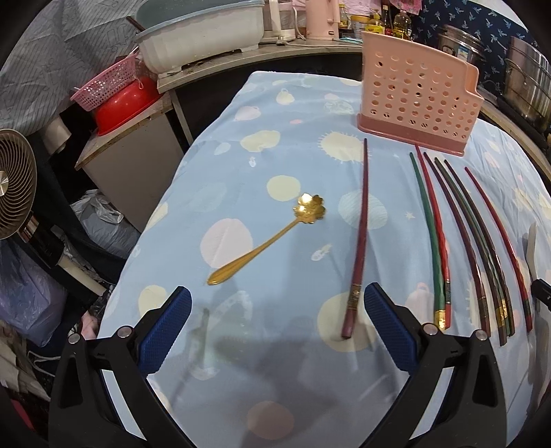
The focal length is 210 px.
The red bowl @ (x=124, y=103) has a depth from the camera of 465 mm.
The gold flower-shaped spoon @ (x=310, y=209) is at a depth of 187 mm.
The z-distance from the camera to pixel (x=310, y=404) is 97 mm.
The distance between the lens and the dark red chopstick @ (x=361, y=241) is 167 mm.
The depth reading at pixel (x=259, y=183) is 215 mm.
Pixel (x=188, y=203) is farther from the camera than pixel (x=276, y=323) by 75 mm.
